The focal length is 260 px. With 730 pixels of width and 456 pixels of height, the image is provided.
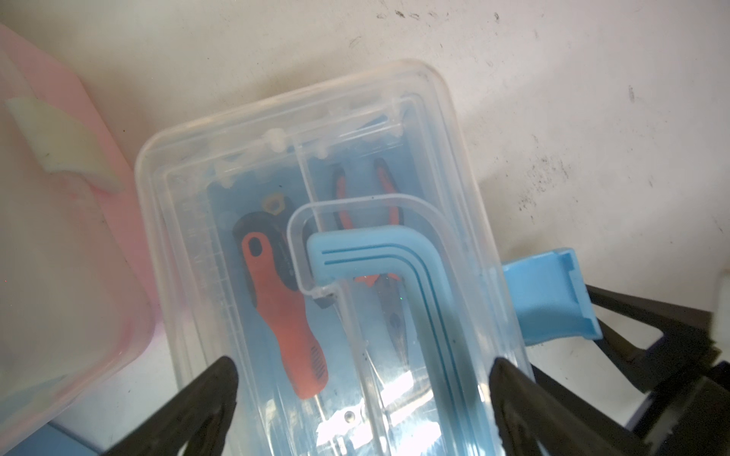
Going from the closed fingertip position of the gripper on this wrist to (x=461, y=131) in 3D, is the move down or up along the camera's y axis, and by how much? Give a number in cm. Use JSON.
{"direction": "up", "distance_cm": 13.3}

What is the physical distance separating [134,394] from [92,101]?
0.246 m

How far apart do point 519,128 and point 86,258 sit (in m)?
0.334

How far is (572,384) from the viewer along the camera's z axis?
22.2 centimetres

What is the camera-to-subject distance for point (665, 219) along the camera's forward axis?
234mm

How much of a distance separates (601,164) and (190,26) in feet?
1.321

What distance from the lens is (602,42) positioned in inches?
9.66

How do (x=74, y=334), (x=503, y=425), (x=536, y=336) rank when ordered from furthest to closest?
(x=536, y=336) → (x=74, y=334) → (x=503, y=425)

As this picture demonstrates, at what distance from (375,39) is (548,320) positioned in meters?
0.262

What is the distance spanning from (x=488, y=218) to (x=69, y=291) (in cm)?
28.7

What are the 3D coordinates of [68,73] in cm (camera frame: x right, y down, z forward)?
(-26.3, -12.8, 22.6)

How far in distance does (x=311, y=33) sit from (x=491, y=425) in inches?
11.93

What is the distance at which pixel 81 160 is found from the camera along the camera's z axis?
0.163 m

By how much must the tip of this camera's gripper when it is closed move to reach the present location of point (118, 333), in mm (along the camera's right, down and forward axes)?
(-139, 6, 49)

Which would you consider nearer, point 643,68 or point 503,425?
point 503,425

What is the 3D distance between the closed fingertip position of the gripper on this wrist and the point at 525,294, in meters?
0.137

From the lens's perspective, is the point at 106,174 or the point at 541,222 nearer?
the point at 106,174

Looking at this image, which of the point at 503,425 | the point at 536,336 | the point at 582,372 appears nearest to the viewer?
the point at 503,425

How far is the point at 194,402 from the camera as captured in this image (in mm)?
72

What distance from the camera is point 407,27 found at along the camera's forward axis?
24.2cm

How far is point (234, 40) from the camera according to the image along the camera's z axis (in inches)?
9.38

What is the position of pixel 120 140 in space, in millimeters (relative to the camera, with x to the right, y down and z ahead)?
(-219, -72, 229)

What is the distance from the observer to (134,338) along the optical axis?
0.150 metres

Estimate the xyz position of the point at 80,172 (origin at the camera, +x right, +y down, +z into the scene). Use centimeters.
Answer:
(-17.7, -3.2, 15.9)

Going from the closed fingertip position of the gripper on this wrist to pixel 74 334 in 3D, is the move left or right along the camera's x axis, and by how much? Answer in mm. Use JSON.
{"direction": "left", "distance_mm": 145}

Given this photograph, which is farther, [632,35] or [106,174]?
[632,35]

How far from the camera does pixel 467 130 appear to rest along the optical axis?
23.6 centimetres
